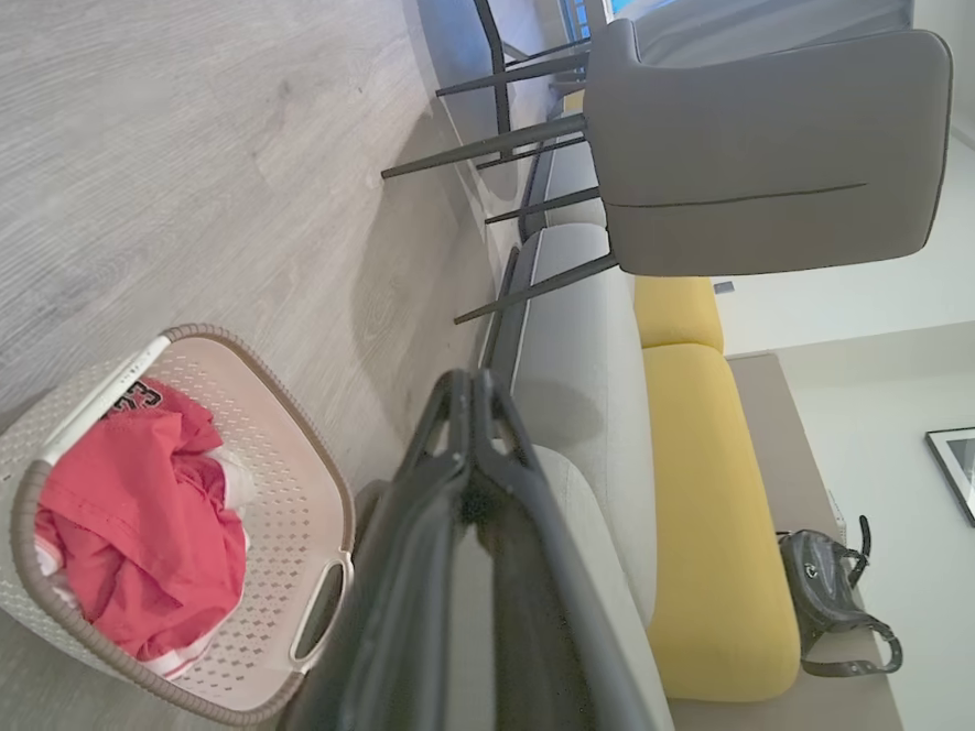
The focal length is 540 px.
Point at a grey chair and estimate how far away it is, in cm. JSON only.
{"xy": [764, 148], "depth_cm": 85.8}
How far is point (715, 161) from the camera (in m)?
0.902
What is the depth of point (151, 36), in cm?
60.7
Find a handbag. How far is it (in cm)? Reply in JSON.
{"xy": [829, 599], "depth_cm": 149.3}
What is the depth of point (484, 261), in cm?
153.1
